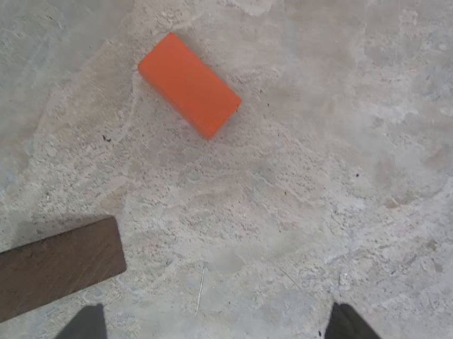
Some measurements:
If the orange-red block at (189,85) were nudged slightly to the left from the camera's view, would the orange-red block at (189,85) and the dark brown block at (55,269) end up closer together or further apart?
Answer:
Closer together.
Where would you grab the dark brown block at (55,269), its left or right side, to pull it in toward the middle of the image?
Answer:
Right.
